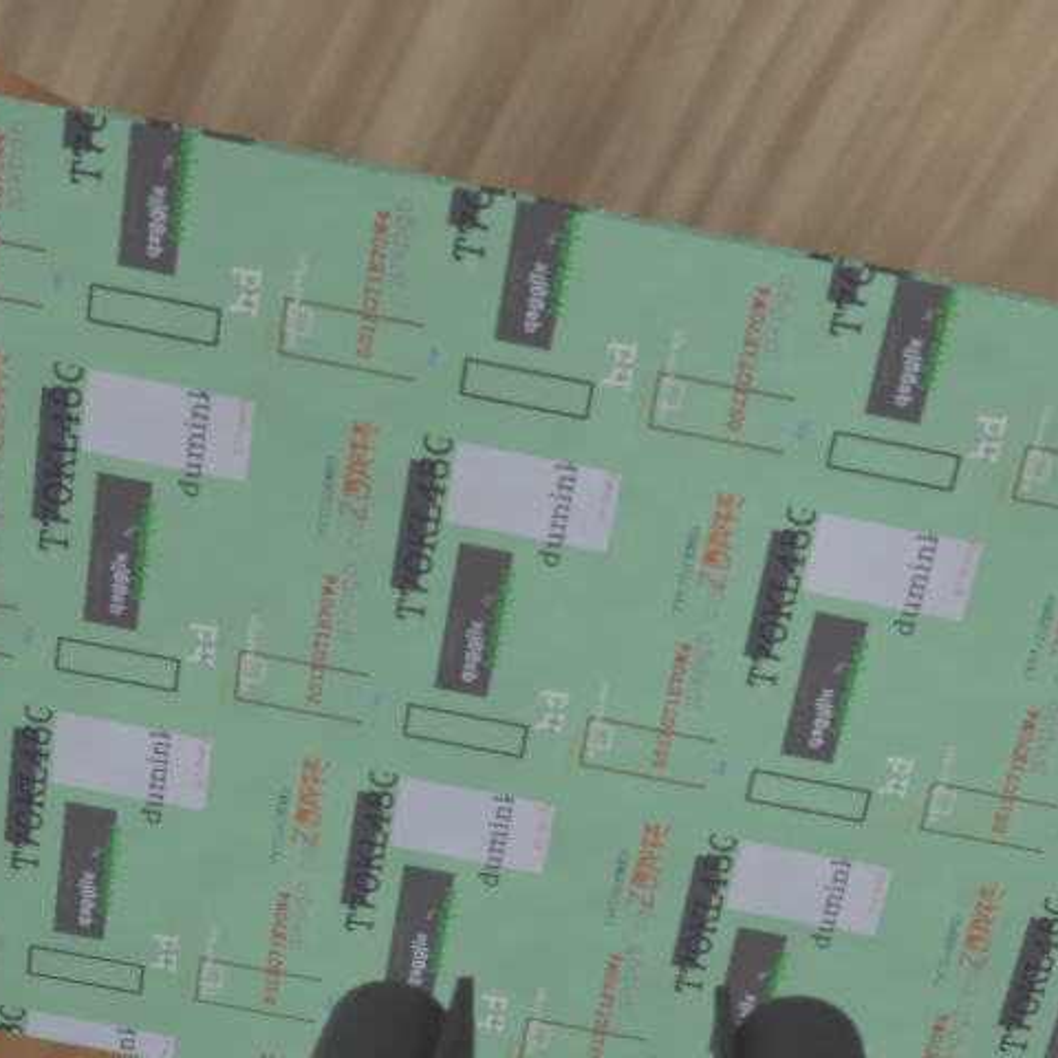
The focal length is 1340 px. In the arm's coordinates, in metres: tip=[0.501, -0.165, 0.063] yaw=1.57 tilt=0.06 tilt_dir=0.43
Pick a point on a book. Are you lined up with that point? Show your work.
Book: pixel (640, 627)
Where the gripper would land: (614, 738)
Gap right in the image ~ 0.004 m
Gap up in the image ~ 0.018 m
Image right, in the arm's axes = (cos(yaw), sin(yaw)) = (cos(1.57), sin(1.57)) = (0.001, 1.000)
Image up, in the arm's axes = (-sin(yaw), cos(yaw)) = (-1.000, 0.001)
Move = gap right * image right + gap up * image up = 0.004 * (0.001, 1.000) + 0.018 * (-1.000, 0.001) = (-0.018, 0.004) m
Goal = tip + move = (0.501, -0.165) + (-0.018, 0.004) = (0.483, -0.161) m
Distance to move = sqrt((-0.018)**2 + 0.004**2) = 0.018 m
Lined up (within 0.02 m)? 0.018 < 0.02, so yes
